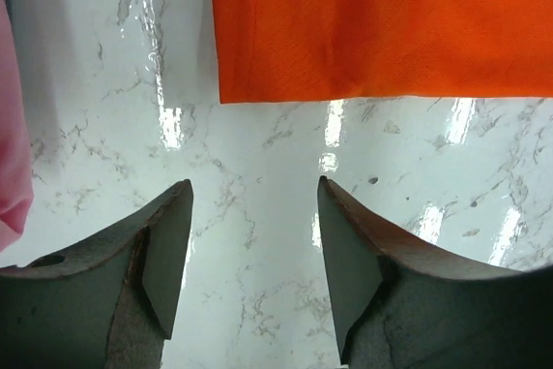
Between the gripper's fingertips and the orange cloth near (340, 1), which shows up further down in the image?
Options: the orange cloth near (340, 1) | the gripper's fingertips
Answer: the gripper's fingertips
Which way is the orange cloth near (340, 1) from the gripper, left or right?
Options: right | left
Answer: right
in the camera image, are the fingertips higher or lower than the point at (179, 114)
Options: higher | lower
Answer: lower
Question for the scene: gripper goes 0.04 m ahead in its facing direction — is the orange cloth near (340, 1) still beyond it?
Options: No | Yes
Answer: Yes
